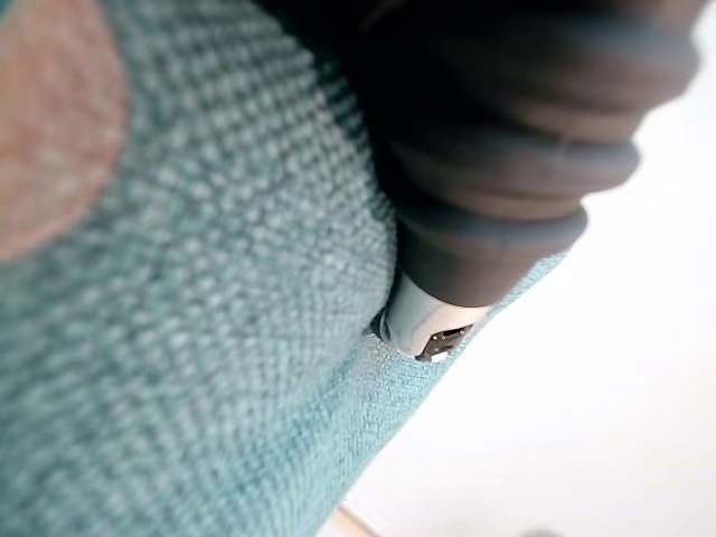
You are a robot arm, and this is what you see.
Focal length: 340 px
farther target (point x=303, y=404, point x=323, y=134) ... Point x=303, y=404.
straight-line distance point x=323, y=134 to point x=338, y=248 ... 0.022 m.
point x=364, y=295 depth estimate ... 0.081 m.
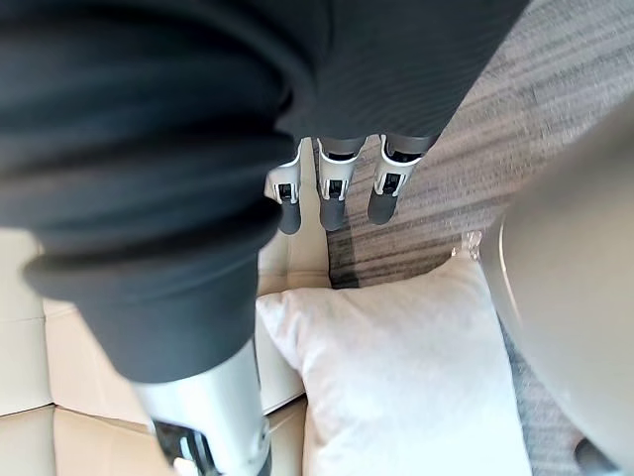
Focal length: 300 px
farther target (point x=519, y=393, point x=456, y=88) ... Point x=519, y=393.
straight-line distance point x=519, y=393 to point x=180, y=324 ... 0.601 m.
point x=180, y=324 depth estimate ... 0.060 m.
